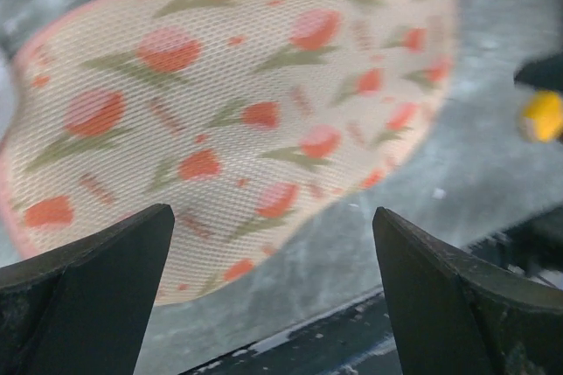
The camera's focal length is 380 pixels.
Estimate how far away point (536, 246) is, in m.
0.45
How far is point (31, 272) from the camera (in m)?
0.08
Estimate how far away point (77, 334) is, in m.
0.08
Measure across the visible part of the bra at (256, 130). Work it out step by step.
Physical span ~ 27.4 cm
Edge pixels: (10, 130), (427, 130)
Span in pixels = 427 - 10 = 417 px
